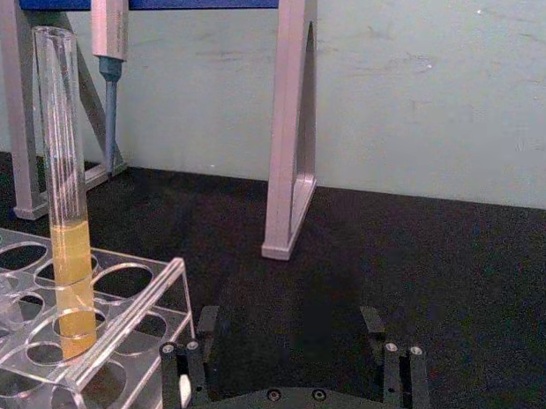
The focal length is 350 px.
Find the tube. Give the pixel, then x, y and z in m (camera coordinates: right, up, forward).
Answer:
(66,189), at (-0.102, 0.007, 0.171)

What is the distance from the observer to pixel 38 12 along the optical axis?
34.4 cm

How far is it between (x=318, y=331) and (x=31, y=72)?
36.7 centimetres

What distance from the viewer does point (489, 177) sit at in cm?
40.9

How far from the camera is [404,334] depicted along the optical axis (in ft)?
0.78

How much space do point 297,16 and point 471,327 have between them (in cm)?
26.2

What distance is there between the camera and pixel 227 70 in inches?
16.90

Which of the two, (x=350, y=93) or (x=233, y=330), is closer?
(x=233, y=330)

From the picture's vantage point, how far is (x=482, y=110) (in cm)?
38.1

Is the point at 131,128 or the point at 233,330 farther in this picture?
the point at 131,128

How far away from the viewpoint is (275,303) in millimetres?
264

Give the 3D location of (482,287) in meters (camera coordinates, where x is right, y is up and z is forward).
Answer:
(0.171, -0.068, 0.282)

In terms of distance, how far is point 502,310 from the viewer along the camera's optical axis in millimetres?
258

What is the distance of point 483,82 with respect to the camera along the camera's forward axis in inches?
14.53

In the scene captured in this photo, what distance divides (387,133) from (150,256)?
298mm

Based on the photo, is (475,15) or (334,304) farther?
(475,15)

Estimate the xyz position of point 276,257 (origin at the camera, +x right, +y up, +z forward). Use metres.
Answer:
(0.003, -0.048, 0.312)
